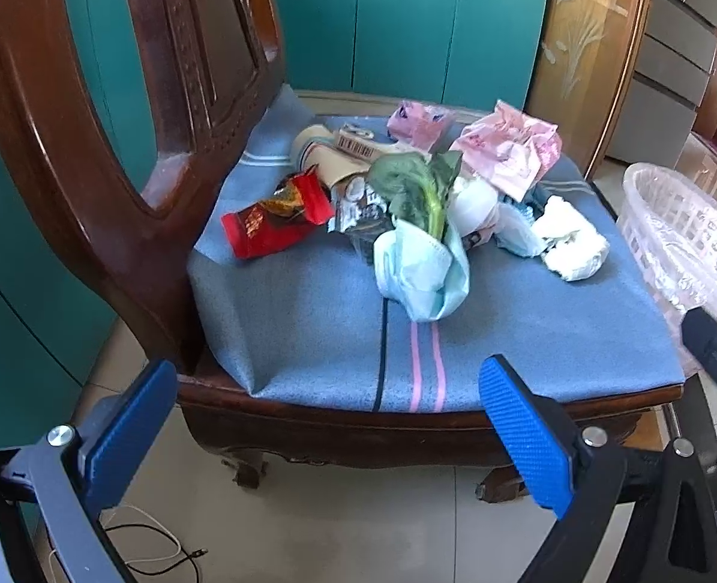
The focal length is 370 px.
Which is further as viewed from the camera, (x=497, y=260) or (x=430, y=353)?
(x=497, y=260)

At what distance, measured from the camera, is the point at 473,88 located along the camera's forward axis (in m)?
1.460

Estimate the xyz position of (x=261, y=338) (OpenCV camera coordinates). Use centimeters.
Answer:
(-6.1, 3.0, 22.7)

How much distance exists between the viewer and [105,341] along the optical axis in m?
0.628

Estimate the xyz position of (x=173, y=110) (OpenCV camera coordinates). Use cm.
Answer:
(-11.2, -10.8, 18.4)

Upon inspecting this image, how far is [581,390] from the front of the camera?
21.0 cm

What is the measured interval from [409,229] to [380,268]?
0.109 feet

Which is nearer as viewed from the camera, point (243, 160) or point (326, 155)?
point (326, 155)

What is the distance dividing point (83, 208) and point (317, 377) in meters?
0.150

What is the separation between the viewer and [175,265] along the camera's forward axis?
0.181 meters

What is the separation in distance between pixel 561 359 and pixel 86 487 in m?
0.265

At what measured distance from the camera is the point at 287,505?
20.37 inches

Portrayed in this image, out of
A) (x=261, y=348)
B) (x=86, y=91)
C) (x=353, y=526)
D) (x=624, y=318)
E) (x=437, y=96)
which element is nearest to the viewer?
(x=86, y=91)

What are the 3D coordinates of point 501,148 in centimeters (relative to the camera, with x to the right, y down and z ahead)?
(13.4, -12.7, 30.3)

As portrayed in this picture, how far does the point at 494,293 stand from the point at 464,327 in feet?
0.142

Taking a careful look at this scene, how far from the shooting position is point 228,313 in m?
0.203

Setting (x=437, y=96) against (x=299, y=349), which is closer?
(x=299, y=349)

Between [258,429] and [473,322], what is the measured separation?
0.529ft

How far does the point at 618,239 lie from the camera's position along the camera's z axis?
0.322 meters

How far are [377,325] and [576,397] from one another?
14.8 cm

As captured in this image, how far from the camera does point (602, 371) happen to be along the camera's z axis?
0.222 m

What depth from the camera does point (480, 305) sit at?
0.262 m

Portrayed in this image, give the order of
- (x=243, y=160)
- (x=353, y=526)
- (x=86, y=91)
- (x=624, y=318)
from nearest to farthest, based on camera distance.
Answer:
(x=86, y=91) < (x=624, y=318) < (x=243, y=160) < (x=353, y=526)
